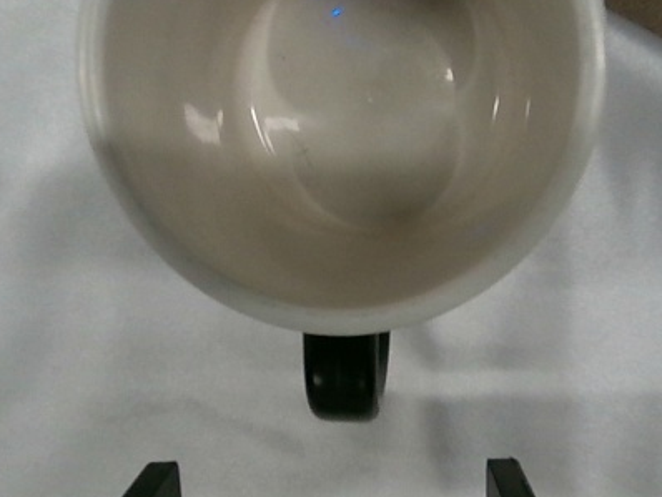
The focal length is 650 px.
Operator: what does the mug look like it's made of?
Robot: It looks like glazed ceramic.
Operator: Compute the depth of the spot at pixel 213,436 in camera coordinates.
Robot: 218 millimetres.
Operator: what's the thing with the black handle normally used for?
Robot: It's normally used for drinking hot drinks like coffee or tea.
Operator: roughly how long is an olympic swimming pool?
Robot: An Olympic swimming pool is 50 metres long.
Operator: In this image, is the spot at pixel 481,286 over 200 millimetres away from the camera? Yes or no?
Robot: No.
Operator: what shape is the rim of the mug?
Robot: Round, like a circle.
Operator: what depth is the spot at pixel 326,424 at
Robot: 212 millimetres.
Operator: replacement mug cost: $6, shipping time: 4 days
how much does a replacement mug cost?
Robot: $6
